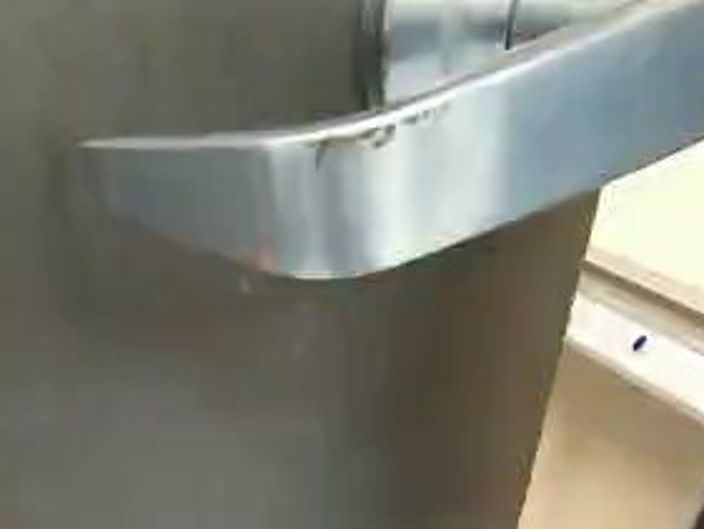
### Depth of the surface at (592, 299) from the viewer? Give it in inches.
27.5 inches

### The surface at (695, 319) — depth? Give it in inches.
25.2 inches

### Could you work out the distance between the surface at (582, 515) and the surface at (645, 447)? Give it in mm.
146 millimetres

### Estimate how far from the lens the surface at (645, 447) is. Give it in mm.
873 millimetres

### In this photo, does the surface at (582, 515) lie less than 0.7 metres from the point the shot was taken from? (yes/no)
no

